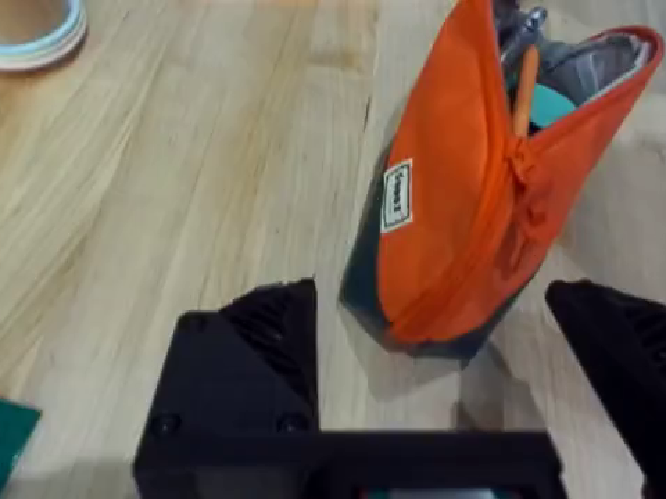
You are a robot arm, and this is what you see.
Comparing pixel <547, 32> with pixel <346, 149>, the nearer to the camera is pixel <346, 149>.
From where the picture was taken, pixel <527, 387> is about 27 cm away.
The distance between the lens and pixel <450, 419> is 25 cm.
Comparing pixel <516, 270> with pixel <160, 72>, the nearer to the camera is pixel <516, 270>.
Pixel <2, 75> has a depth from the camera of 30 cm.
The distance separating pixel <160, 72> and pixel <2, 75> is roughly 9 cm.
